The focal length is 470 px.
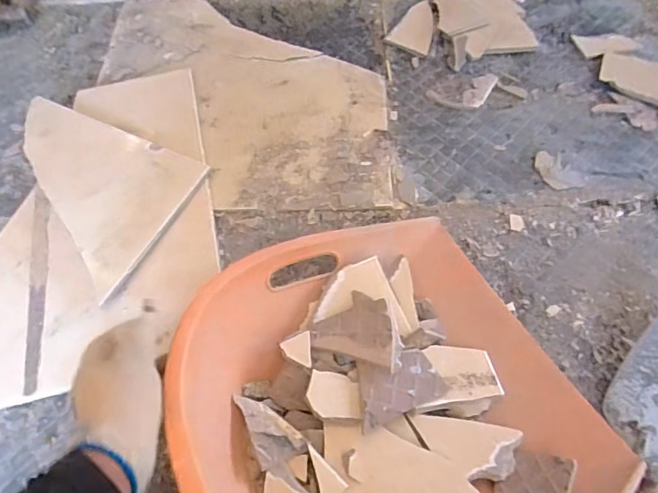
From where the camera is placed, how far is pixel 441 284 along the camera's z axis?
23.60 inches

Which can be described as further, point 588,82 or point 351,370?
point 588,82

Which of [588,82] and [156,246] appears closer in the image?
[156,246]

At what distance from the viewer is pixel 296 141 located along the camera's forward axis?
0.73 metres

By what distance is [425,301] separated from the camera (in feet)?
1.89

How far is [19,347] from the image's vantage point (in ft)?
1.94

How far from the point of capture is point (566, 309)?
1.926 ft

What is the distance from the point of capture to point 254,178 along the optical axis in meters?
0.70

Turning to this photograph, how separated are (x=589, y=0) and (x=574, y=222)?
49.0 cm

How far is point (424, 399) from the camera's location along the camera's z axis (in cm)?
49.9

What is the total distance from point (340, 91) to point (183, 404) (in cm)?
56.0

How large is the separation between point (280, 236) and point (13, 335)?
36.1 cm

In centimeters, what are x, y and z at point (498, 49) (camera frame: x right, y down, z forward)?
(28.7, -33.4, 79.0)

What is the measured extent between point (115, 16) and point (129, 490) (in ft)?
2.91

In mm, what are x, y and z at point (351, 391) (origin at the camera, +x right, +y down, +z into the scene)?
(24, 154, 498)

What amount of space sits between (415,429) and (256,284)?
0.765 ft

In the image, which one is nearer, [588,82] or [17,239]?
[17,239]

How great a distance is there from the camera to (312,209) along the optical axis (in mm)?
671

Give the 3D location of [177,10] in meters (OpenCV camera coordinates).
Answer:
(-0.288, -0.447, 0.889)

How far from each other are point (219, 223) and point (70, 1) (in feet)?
2.10

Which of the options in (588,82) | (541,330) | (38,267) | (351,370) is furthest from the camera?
(588,82)

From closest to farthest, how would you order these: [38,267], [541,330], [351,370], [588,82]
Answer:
[351,370]
[541,330]
[38,267]
[588,82]

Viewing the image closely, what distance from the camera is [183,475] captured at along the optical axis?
0.36 metres
